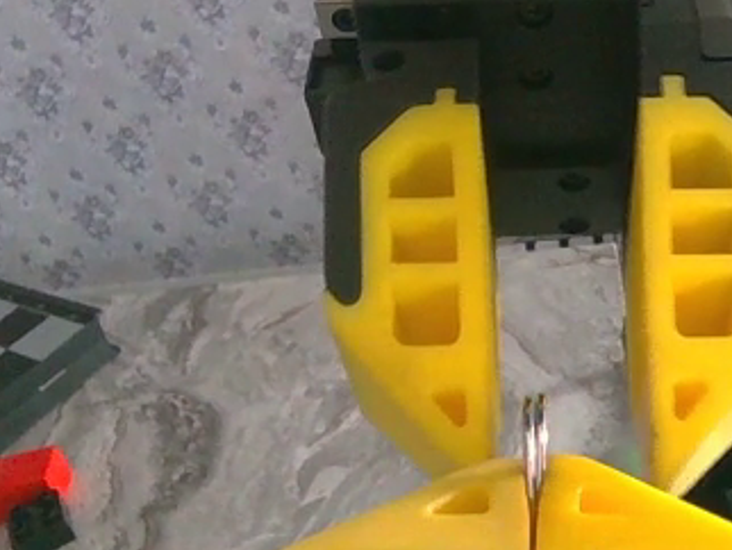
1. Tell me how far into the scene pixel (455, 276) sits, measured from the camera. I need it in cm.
14.0 cm, roughly.
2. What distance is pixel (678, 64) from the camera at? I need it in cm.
About 14.4 cm.
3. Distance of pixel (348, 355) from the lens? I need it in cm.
I'd estimate 14.3 cm.
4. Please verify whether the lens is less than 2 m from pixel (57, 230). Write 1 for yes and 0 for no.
1
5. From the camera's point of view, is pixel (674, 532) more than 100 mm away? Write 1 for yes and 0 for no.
0
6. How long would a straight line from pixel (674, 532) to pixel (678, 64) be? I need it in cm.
They're about 9.6 cm apart.
